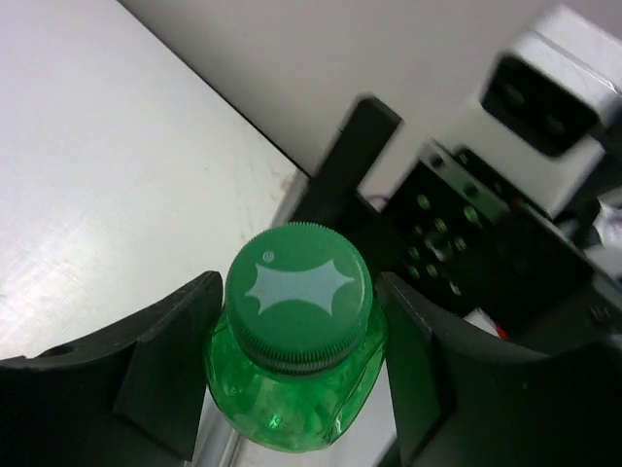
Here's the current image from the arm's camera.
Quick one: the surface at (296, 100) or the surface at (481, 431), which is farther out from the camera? The surface at (296, 100).
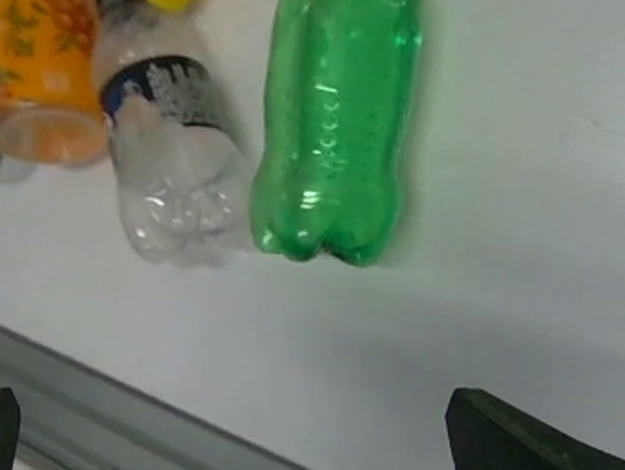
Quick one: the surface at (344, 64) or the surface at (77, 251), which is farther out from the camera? The surface at (77, 251).
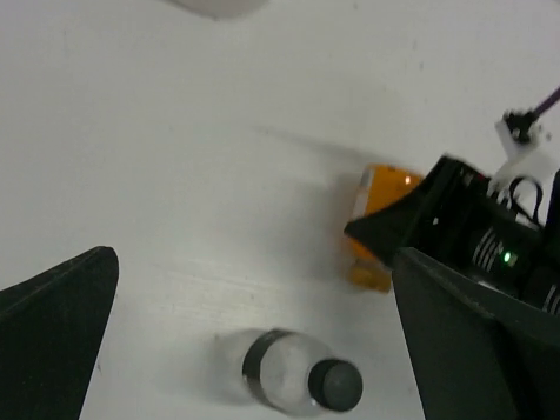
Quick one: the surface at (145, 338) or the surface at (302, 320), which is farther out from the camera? The surface at (302, 320).
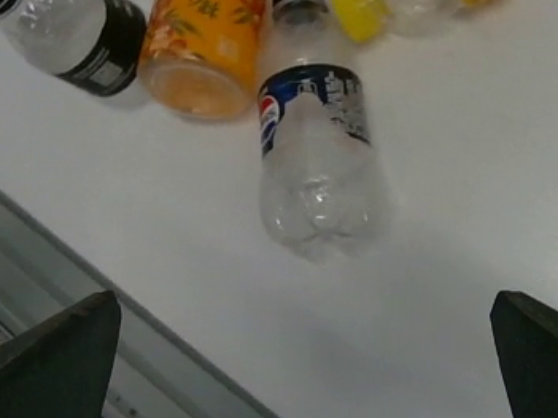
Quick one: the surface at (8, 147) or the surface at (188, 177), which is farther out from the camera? The surface at (8, 147).
